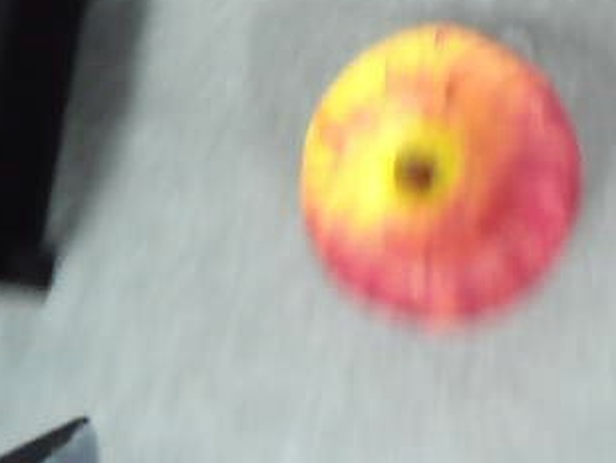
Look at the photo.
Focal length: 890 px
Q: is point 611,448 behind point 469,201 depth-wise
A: yes
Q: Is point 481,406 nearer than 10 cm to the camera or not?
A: no
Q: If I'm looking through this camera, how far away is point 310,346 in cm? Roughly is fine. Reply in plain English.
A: Around 27 cm.
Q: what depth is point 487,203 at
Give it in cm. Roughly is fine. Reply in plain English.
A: Approximately 20 cm.
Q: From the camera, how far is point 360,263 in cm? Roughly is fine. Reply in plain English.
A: It's 21 cm away.
